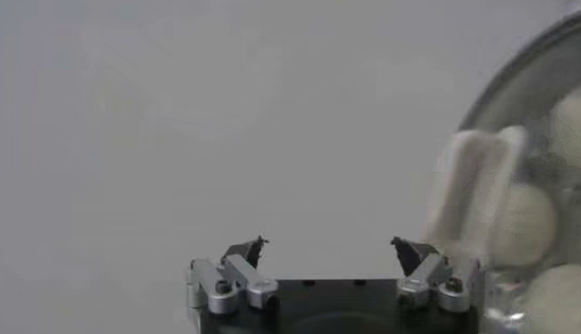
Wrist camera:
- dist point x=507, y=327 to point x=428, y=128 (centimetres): 30.5
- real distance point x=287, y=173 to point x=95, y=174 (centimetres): 27.6
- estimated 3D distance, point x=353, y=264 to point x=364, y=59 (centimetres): 31.7
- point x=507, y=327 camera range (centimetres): 30.9
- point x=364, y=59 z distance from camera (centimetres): 53.5
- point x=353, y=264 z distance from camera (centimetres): 53.3
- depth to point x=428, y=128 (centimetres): 53.2
